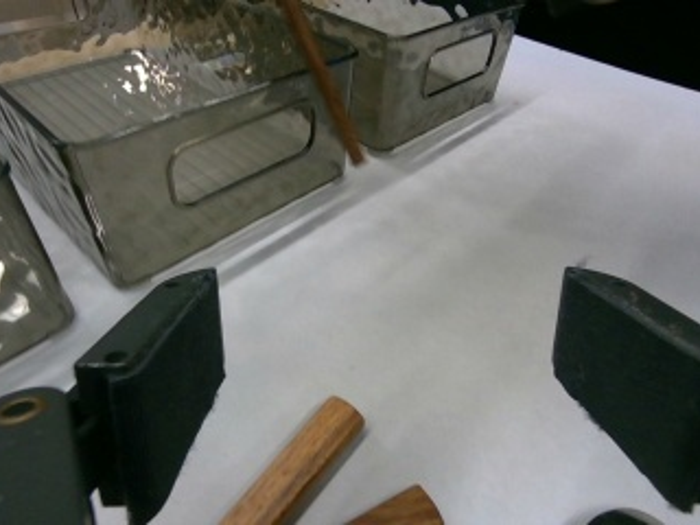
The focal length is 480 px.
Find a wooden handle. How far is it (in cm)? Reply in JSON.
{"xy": [289, 477], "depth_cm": 15.4}
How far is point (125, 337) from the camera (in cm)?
7.1
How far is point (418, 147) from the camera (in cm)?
33.0
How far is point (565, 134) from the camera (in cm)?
36.0
